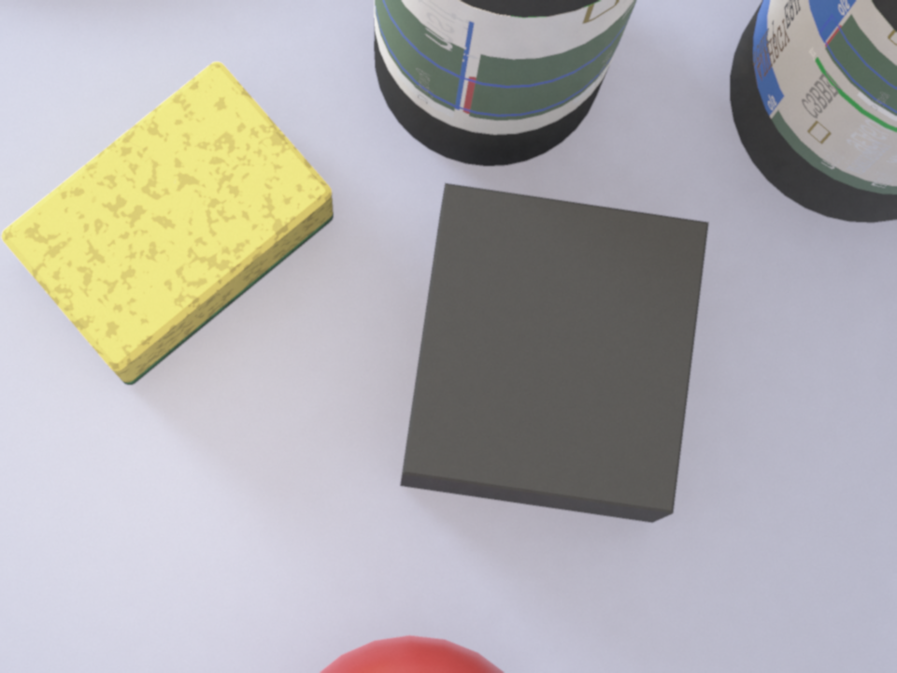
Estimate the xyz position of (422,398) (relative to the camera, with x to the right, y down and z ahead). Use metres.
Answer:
(-0.008, 0.018, 0.571)

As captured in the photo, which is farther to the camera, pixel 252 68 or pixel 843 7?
pixel 252 68

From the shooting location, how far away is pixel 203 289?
58.2 centimetres

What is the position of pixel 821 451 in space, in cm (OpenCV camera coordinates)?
(12.0, 3.7, 61.8)

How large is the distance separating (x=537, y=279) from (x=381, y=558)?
0.339 feet

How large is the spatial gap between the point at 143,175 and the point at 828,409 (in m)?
0.230

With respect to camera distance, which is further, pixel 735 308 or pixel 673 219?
pixel 735 308

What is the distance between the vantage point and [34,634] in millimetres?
598

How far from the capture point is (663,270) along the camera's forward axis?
58.0 centimetres

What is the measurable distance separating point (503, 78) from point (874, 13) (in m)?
0.105

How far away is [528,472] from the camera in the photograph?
0.569 meters

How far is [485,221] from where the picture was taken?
580 mm

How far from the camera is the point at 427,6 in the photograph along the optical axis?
498 millimetres

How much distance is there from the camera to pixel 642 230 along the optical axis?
22.91 inches

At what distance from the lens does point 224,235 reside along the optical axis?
0.585 m

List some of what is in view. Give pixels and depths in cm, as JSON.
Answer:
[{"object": "box", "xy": [556, 354], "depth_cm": 57.5}]

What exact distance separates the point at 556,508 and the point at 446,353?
2.71 inches
